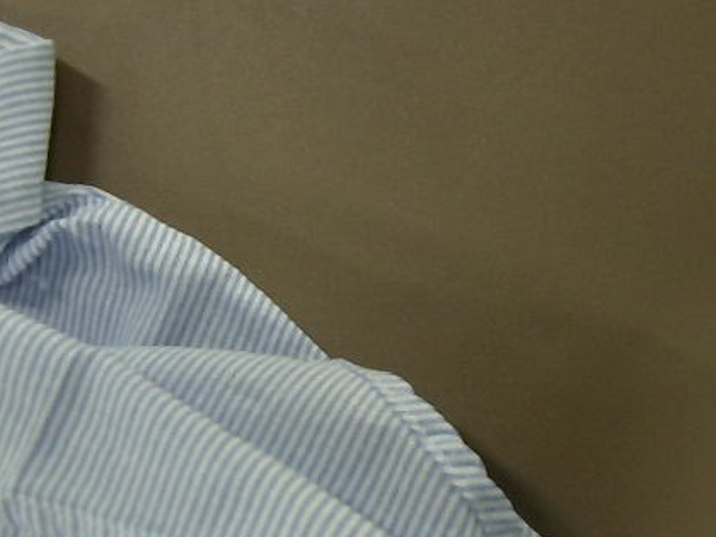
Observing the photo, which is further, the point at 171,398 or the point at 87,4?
the point at 87,4

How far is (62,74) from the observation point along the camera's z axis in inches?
8.45

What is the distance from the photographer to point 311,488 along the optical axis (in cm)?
15.2

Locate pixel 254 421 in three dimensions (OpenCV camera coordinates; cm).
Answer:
(-2.1, 3.2, 16.5)

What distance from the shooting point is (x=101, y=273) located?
0.204 m

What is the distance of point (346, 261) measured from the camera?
7.66 inches

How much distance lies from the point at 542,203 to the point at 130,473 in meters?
0.109

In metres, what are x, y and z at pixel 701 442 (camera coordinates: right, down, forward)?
(0.078, 0.040, 0.174)

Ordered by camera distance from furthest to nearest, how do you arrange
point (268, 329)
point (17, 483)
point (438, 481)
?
1. point (268, 329)
2. point (17, 483)
3. point (438, 481)

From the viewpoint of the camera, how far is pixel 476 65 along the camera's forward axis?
0.627ft

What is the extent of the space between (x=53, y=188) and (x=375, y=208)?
0.278 ft

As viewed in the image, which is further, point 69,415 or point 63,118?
point 63,118

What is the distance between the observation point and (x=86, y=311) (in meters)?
0.205

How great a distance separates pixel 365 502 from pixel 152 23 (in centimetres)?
13.4

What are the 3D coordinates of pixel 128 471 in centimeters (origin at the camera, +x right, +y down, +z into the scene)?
(-4.7, 4.2, 16.5)

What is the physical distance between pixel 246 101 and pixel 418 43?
4.6cm

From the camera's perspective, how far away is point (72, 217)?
20.7 centimetres

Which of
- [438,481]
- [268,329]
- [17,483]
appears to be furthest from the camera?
[268,329]

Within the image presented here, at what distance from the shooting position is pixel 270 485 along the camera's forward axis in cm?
15.4

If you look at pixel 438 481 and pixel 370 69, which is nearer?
pixel 438 481

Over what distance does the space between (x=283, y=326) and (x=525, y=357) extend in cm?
5.9

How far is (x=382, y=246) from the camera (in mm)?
193

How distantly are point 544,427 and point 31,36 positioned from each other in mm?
161
